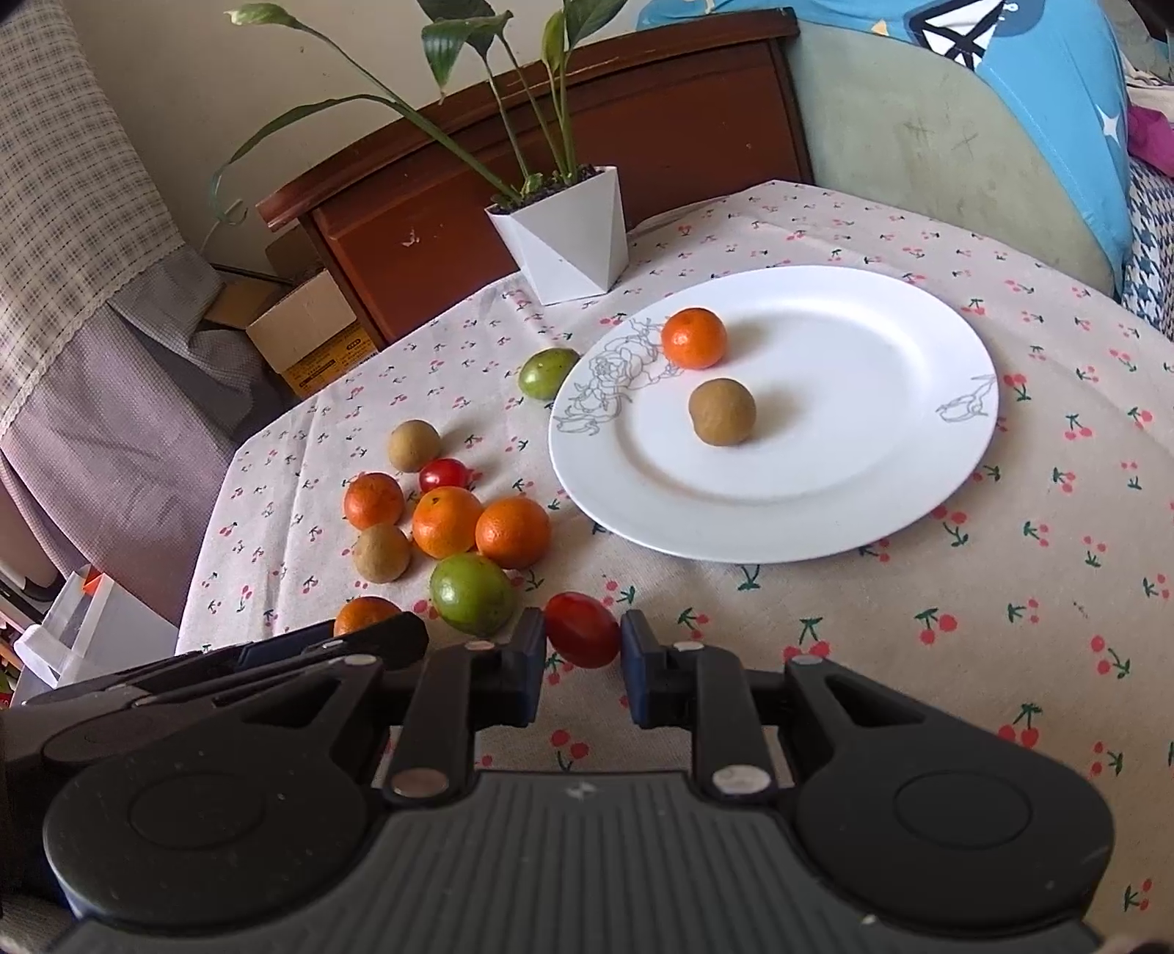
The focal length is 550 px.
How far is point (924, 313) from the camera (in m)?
0.21
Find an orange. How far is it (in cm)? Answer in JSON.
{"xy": [511, 528], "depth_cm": 20.4}
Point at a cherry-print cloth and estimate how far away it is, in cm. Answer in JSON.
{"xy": [1021, 607], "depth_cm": 12.9}
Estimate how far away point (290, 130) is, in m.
0.59
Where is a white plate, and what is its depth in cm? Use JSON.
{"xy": [874, 389], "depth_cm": 20.8}
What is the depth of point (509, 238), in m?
0.36
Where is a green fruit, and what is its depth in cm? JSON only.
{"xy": [475, 597], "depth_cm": 18.7}
